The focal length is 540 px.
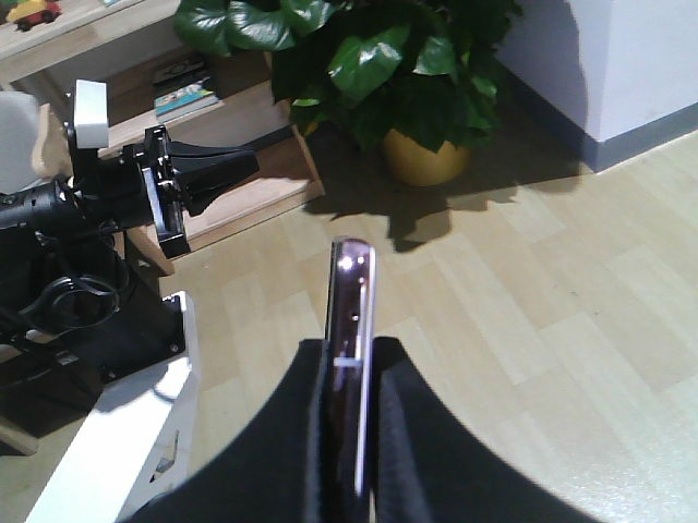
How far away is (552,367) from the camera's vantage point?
46.05 inches

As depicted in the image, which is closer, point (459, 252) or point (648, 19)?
point (648, 19)

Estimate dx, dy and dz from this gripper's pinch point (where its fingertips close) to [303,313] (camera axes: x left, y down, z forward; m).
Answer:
(0.145, 0.180, 1.550)

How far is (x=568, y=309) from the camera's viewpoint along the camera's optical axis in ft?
4.11

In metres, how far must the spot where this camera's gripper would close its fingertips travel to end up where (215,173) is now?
0.39

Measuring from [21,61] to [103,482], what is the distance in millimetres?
1271

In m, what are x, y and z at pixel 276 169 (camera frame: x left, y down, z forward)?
(0.284, -0.294, 2.062)

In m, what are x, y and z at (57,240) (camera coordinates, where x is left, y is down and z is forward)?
(0.230, -0.005, 0.426)

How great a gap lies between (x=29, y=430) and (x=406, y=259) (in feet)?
4.07

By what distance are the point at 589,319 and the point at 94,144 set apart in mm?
1121

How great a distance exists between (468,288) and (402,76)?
0.55 meters

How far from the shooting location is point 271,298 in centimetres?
174.4

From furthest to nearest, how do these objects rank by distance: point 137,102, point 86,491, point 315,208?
point 315,208
point 137,102
point 86,491

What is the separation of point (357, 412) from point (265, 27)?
51.50 inches

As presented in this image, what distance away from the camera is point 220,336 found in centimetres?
169.0

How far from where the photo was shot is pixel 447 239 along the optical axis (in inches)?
59.01

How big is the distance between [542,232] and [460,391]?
0.51 m

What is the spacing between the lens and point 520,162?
1.63 m

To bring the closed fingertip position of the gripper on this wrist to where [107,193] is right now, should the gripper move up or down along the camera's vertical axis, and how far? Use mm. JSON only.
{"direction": "up", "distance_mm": 72}

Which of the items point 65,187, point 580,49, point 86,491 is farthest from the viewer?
point 580,49

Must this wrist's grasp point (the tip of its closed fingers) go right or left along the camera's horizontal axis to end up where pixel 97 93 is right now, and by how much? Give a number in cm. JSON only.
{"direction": "left", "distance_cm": 19.2}

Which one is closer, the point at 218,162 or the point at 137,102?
the point at 218,162

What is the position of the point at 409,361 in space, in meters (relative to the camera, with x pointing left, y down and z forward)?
(-0.011, 0.022, 0.103)

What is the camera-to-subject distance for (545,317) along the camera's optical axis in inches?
49.34

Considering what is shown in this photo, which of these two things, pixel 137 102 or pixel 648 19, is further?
pixel 137 102

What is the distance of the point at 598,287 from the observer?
1275 millimetres

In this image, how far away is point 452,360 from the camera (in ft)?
4.07
